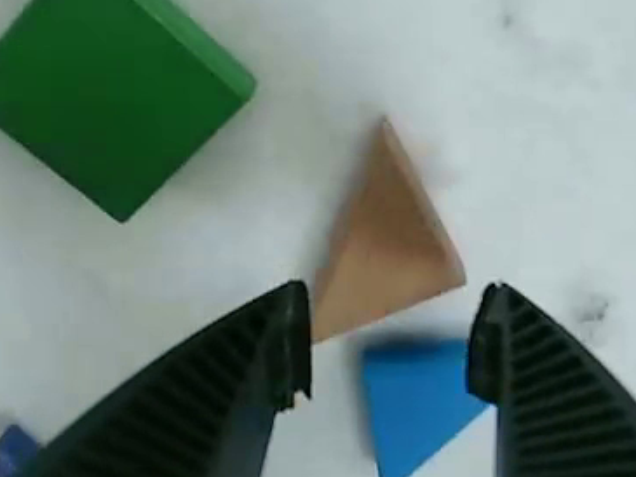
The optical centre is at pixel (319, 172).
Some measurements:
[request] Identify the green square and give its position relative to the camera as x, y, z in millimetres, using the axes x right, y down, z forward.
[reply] (-34, -15, 126)
